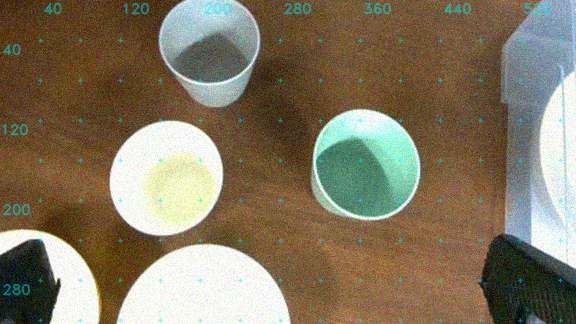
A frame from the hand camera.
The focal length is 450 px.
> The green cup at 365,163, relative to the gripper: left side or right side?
I'm going with right.
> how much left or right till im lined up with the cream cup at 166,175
Roughly 3.6 in left.
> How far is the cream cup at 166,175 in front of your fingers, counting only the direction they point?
Around 9.8 in to go.
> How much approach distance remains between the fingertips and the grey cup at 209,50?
Around 12.8 in forward.
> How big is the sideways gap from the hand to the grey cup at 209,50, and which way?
Roughly 2.3 in left for the grey cup at 209,50.
